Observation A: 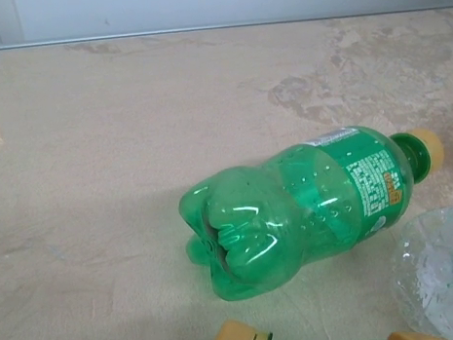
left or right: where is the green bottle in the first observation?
Right

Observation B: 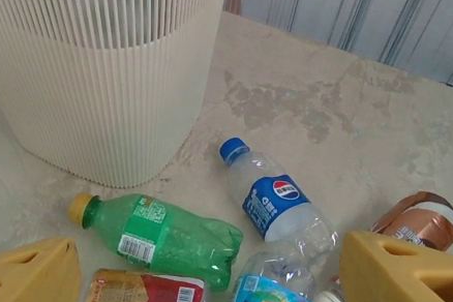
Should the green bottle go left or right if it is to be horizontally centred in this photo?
Right

